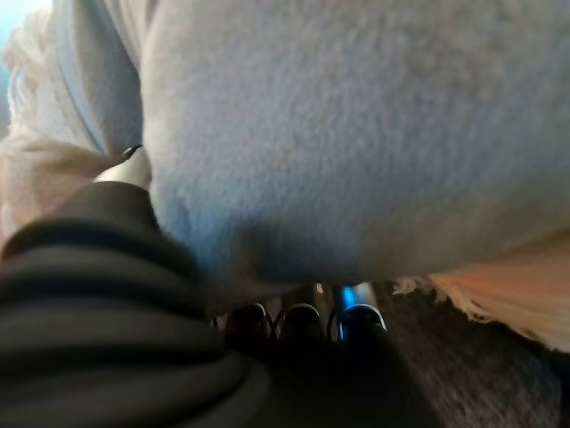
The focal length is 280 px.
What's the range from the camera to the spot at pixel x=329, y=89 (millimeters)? approx. 49 mm
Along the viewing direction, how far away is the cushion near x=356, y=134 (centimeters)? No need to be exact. approx. 5 cm
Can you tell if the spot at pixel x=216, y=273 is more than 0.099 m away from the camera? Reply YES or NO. NO
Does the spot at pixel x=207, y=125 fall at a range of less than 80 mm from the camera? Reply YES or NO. YES
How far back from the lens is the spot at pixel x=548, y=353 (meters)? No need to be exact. approx. 0.22 m
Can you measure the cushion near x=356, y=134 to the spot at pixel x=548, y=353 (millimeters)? approx. 294 mm
